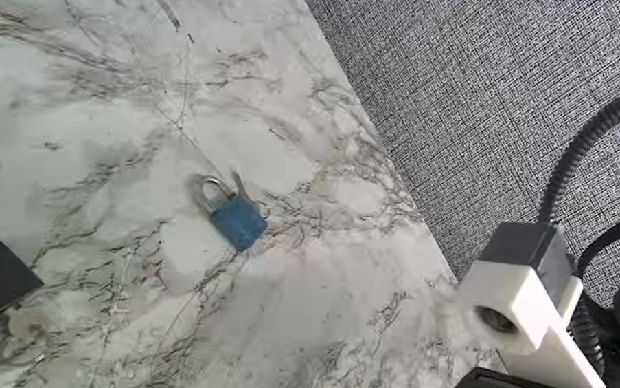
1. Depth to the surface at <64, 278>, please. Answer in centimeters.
31.6cm.
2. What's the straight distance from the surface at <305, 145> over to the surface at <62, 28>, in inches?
9.1in.
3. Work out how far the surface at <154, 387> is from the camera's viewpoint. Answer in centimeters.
31.2cm.
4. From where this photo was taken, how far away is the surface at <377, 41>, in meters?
0.771m.
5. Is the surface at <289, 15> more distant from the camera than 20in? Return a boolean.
True
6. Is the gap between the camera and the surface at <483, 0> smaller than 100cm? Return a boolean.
True
